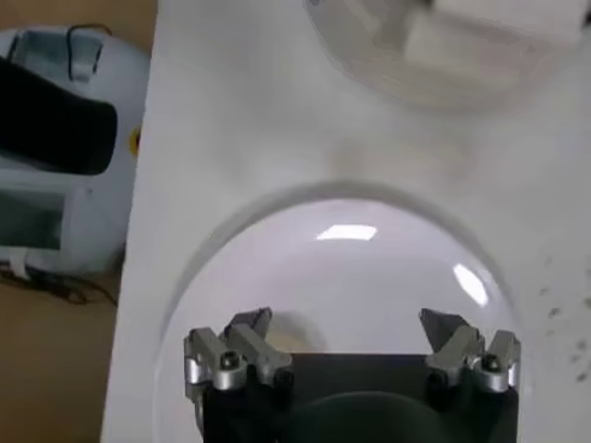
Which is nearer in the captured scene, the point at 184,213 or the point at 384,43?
the point at 384,43

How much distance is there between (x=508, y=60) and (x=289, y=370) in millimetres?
245

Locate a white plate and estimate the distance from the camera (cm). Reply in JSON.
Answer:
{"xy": [336, 271], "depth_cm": 36.4}

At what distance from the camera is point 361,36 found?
1.101 feet

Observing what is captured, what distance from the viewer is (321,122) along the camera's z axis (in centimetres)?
39.5

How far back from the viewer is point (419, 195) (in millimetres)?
382

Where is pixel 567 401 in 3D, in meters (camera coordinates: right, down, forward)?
(0.256, 0.170, 0.351)

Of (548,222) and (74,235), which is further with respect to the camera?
(74,235)

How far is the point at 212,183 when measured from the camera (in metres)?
0.39

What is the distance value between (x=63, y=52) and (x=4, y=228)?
0.45 m

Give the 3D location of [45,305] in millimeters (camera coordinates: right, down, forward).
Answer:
(-684, 230, 1144)

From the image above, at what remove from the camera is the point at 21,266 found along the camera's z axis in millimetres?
916

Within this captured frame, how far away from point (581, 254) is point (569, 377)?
120mm

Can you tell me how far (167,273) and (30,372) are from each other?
101.6 cm

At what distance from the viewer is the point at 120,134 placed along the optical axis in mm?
946

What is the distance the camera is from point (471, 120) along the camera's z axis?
39.5 cm

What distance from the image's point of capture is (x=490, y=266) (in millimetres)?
372

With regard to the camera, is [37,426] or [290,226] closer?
[290,226]
